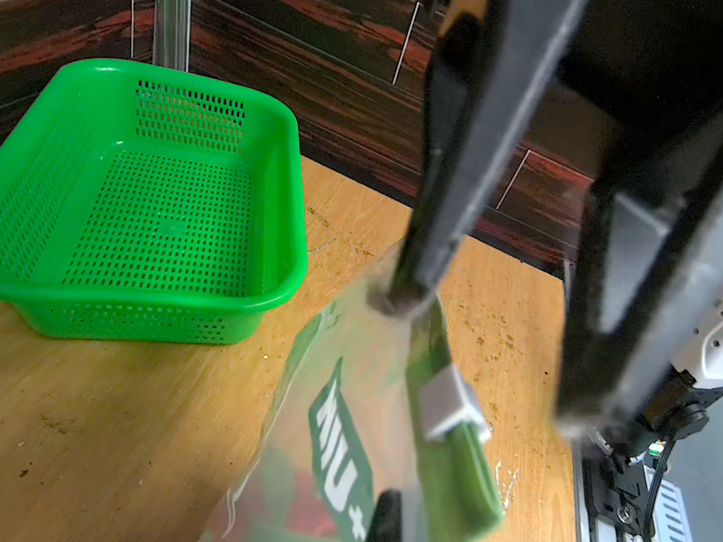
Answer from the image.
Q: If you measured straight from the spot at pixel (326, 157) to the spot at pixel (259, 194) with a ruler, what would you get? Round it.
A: about 19 centimeters
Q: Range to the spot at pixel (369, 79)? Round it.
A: about 66 centimeters
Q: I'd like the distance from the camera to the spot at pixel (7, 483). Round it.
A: about 34 centimeters
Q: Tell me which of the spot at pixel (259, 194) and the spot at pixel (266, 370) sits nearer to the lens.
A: the spot at pixel (266, 370)
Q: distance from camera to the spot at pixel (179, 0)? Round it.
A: about 67 centimeters
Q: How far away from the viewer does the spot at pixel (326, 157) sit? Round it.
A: about 76 centimeters
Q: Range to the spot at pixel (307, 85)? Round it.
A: about 70 centimeters
